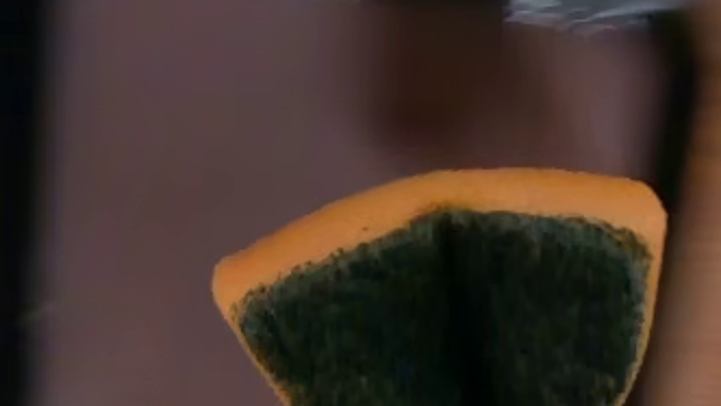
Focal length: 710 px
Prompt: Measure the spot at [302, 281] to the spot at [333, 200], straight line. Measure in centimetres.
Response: ~13.3 cm.

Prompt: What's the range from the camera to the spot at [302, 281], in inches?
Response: ~3.3 in.

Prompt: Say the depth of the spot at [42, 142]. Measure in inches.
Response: ~8.7 in.

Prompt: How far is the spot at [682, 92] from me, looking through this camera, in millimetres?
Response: ~208 mm.

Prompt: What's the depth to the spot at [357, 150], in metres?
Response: ~0.215 m.

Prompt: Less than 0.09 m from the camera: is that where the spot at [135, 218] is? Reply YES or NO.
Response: NO.

